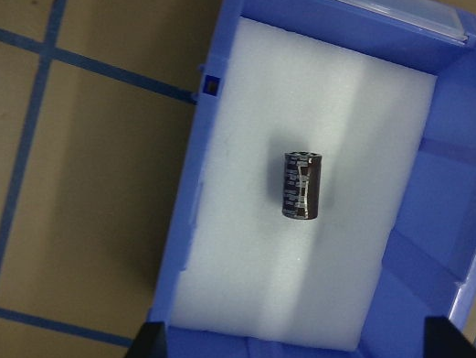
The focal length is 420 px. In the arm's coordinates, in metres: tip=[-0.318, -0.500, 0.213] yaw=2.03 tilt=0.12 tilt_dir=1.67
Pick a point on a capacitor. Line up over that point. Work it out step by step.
Capacitor: pixel (301, 165)
Spot straight below the gripper: (249, 210)
Offset right in the image: about 0.042 m
Offset up in the image: about 0.040 m
Image right, in the arm's axes = (cos(yaw), sin(yaw)) = (cos(2.03), sin(2.03)) = (-0.443, 0.896)
Image up, in the arm's axes = (-sin(yaw), cos(yaw)) = (-0.896, -0.443)
Move = offset right * image right + offset up * image up = 0.042 * (-0.443, 0.896) + 0.040 * (-0.896, -0.443) = (-0.054, 0.020) m
New position = tip + move = (-0.318, -0.500) + (-0.054, 0.020) = (-0.372, -0.480) m
Distance to move = sqrt((-0.054)^2 + 0.020^2) = 0.058 m
Lined up before the move (within 0.02 m)? 0.058 >= 0.02, so no
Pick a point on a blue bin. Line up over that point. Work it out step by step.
Blue bin: pixel (474, 144)
Spot straight below the gripper: (249, 210)
Offset right in the image: about 0.159 m
Offset up in the image: about 0.057 m
Image right, in the arm's axes = (cos(yaw), sin(yaw)) = (cos(2.03), sin(2.03)) = (-0.443, 0.896)
Image up, in the arm's axes = (-sin(yaw), cos(yaw)) = (-0.896, -0.443)
Move = offset right * image right + offset up * image up = 0.159 * (-0.443, 0.896) + 0.057 * (-0.896, -0.443) = (-0.122, 0.117) m
New position = tip + move = (-0.318, -0.500) + (-0.122, 0.117) = (-0.440, -0.383) m
Distance to move = sqrt((-0.122)^2 + 0.117^2) = 0.169 m
Lined up before the move (within 0.02 m)? 0.169 >= 0.02, so no
